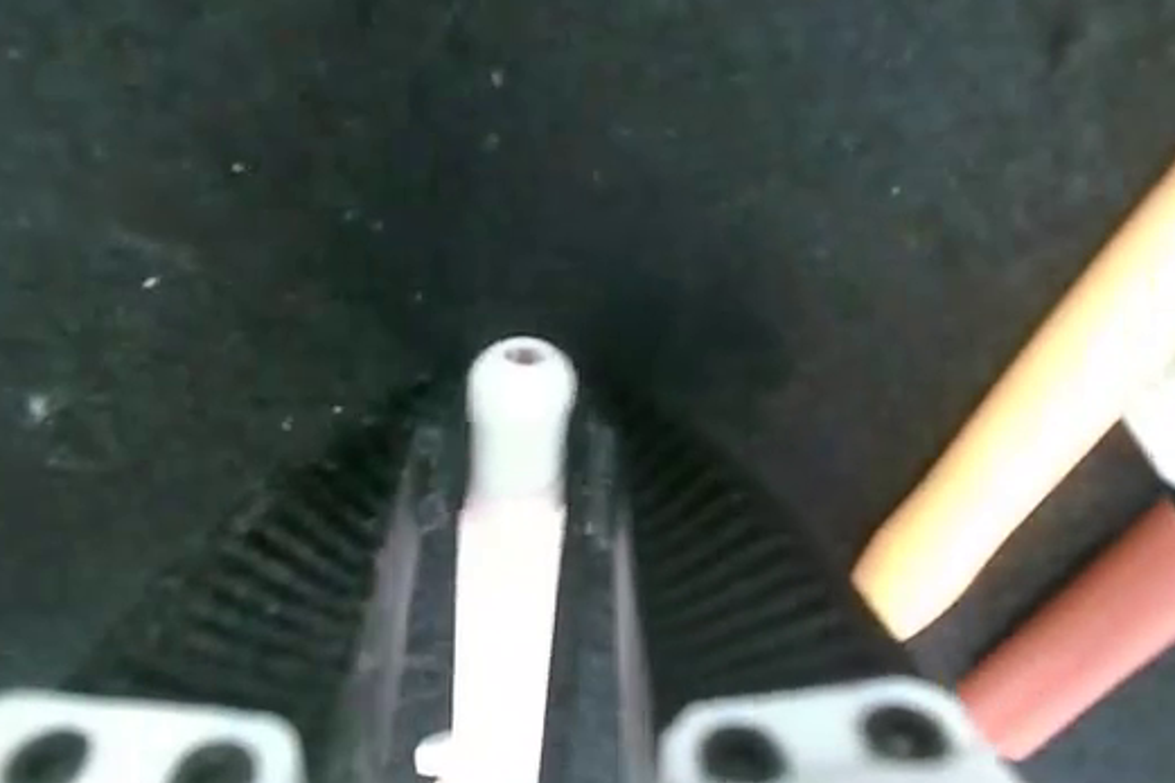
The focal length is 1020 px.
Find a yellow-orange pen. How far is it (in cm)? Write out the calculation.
Location: (1112, 348)
Endpoints: (1062, 300), (1155, 376)
Span in pixels = √((1155 - 1062)² + (376 - 300)²) = 120 px
Actual span ≈ 1.3 cm
Distance from the camera = focal length × actual span / span in pixels = 1020 × 1.3 / 120 = 11.1 cm
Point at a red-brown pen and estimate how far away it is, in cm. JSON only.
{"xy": [1112, 637], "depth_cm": 13.1}
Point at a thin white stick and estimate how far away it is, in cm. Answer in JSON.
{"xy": [519, 391], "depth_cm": 11.6}
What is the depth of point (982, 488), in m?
0.121
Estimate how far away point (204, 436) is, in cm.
12.2
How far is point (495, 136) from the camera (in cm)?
10.1
